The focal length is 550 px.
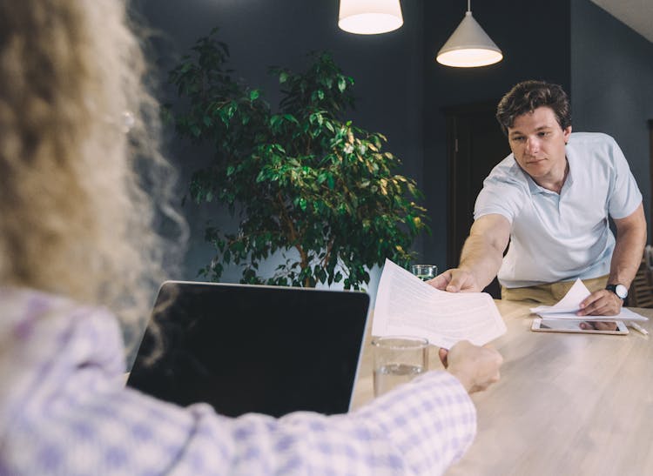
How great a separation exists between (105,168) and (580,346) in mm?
1249

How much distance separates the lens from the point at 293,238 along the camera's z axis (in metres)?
3.10

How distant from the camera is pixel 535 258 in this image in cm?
220

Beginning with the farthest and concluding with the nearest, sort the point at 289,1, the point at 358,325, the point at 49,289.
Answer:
the point at 289,1
the point at 358,325
the point at 49,289

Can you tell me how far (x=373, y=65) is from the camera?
15.5 ft

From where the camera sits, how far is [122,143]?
1.81 ft

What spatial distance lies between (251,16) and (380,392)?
3276 mm

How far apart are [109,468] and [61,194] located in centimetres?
21

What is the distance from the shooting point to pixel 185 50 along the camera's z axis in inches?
126

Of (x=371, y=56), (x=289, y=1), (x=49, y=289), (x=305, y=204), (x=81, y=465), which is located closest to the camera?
(x=81, y=465)

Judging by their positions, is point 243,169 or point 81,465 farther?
point 243,169

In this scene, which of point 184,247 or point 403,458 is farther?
point 184,247

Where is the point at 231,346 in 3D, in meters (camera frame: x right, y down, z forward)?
(-0.14, 0.16, 0.83)

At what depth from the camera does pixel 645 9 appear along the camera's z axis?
5562mm

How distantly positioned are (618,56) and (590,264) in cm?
444

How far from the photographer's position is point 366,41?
15.1ft

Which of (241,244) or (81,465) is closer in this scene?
(81,465)

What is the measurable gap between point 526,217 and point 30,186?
2074 mm

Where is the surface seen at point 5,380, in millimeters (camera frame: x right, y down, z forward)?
(-205, 91, 353)

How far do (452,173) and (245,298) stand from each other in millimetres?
4598

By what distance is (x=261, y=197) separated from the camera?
120 inches

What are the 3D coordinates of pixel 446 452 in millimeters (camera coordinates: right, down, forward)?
(119, 214, 551)

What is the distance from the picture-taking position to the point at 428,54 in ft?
17.5
